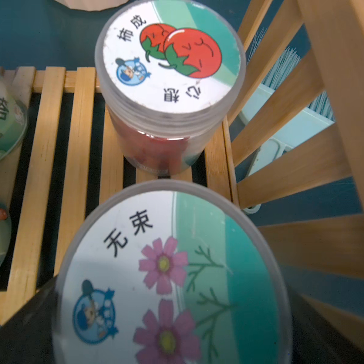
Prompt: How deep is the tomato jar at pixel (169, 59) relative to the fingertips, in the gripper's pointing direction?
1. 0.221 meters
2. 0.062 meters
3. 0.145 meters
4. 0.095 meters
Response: 2

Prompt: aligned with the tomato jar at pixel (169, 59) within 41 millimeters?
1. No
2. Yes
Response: 1

